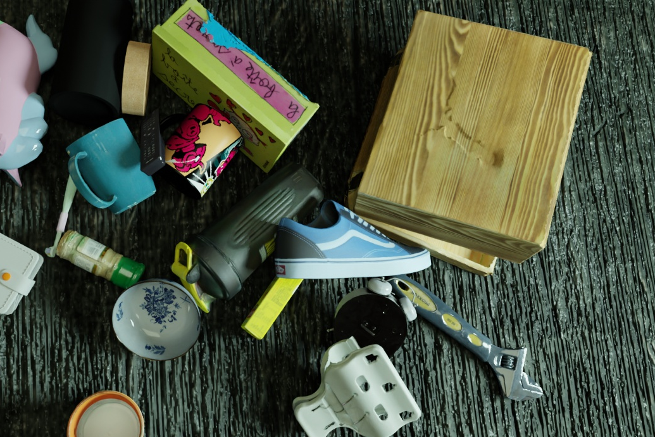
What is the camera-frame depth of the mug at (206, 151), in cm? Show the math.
Edges: (225, 115), (171, 184)
True size across the view: about 11.6 cm
Size in the image = sqrt((225 - 171)^2 + (184 - 115)^2) = 88 px
Focal length: about 580 px
Depth = focal length * true size / size in the image = 580 * 11.6 / 88 = 76.5 cm
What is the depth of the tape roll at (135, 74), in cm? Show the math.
Edges: (140, 42), (131, 114)
True size across the view: about 9.6 cm
Size in the image = sqrt((140 - 131)^2 + (114 - 42)^2) = 73 px
Depth = focal length * true size / size in the image = 580 * 9.6 / 73 = 76.3 cm
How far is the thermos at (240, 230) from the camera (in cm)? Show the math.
Edges: (183, 285), (320, 185)
True size across the view: about 22.2 cm
Size in the image = sqrt((320 - 183)^2 + (285 - 185)^2) = 170 px
Depth = focal length * true size / size in the image = 580 * 22.2 / 170 = 75.7 cm
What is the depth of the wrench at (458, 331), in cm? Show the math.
Edges: (405, 275), (537, 397)
True size across the view: about 25.5 cm
Size in the image = sqrt((537 - 405)^2 + (397 - 275)^2) = 180 px
Depth = focal length * true size / size in the image = 580 * 25.5 / 180 = 82.2 cm
